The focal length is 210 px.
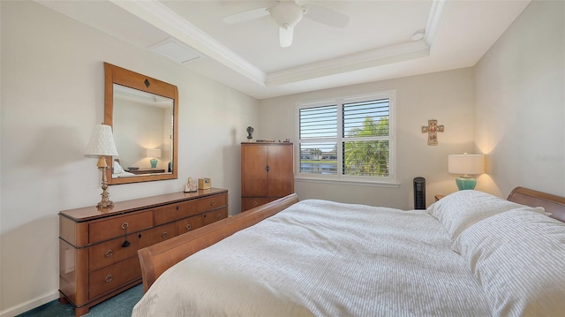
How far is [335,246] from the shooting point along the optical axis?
123 centimetres

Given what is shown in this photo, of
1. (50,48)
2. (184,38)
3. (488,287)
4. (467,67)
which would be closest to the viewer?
(488,287)

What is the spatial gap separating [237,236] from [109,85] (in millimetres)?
2055

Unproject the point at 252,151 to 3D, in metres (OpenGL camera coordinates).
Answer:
(-0.53, 0.12, -3.67)

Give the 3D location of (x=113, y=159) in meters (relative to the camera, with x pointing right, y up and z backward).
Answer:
(-1.75, -0.01, -2.19)

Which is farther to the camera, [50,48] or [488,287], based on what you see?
[50,48]

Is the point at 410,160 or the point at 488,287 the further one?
the point at 410,160

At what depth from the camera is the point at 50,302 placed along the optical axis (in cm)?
178

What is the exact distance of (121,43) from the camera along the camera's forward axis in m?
2.26

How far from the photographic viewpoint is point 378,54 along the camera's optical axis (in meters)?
2.83

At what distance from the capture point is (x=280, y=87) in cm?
372

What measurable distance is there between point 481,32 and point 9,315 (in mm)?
4735

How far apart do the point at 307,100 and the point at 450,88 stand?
7.09 feet

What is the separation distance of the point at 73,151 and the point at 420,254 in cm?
281

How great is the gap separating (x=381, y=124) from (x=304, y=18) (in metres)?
2.12

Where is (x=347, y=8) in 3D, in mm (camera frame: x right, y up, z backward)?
(627, 1450, -2049)

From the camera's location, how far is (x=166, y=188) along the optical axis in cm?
272

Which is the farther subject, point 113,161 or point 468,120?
point 468,120

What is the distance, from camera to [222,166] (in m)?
3.60

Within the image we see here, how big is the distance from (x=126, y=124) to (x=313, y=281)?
97.7 inches

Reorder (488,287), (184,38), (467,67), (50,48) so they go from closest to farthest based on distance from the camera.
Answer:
(488,287) < (50,48) < (184,38) < (467,67)

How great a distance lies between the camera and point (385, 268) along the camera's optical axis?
0.98m

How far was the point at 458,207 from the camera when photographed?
4.91 feet
